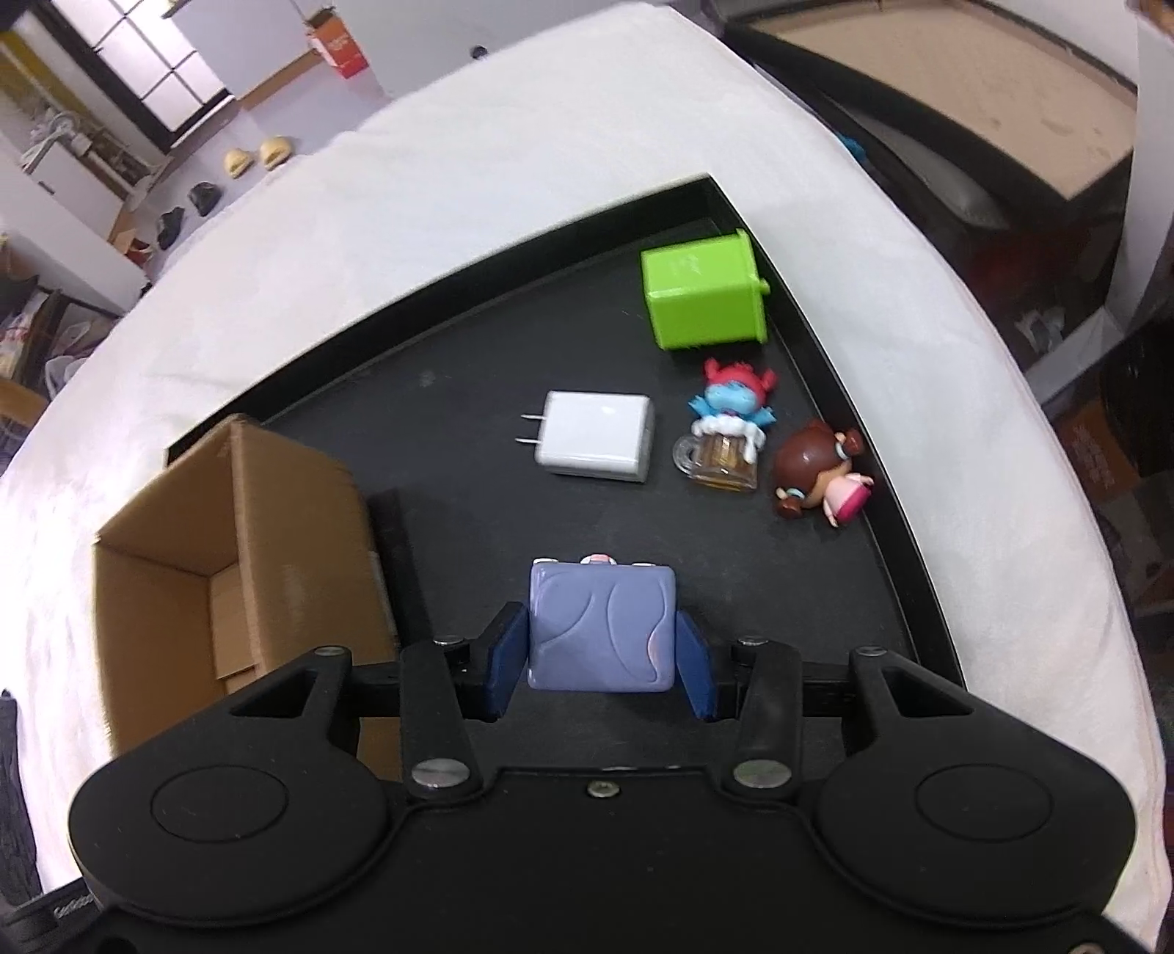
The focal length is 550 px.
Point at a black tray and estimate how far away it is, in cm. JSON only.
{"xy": [910, 558], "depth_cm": 19.6}
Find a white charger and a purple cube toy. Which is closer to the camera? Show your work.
White charger: pixel (596, 435), depth ≈ 24.5 cm
Purple cube toy: pixel (602, 628), depth ≈ 12.9 cm
Compare the depths: 12.9 < 24.5
Closer: purple cube toy
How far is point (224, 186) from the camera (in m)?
1.439
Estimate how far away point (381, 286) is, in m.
0.352
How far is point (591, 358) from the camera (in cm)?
28.1
